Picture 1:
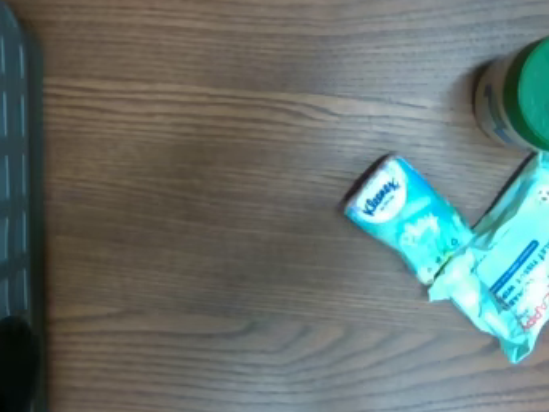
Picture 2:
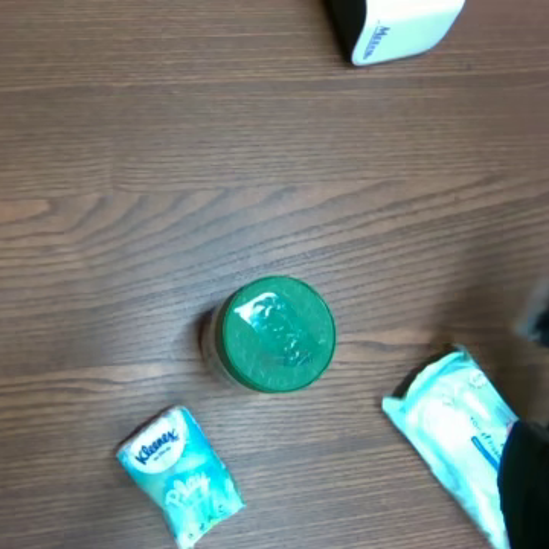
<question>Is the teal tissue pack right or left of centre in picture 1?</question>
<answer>right</answer>
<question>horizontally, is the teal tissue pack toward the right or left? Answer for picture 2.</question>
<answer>left</answer>
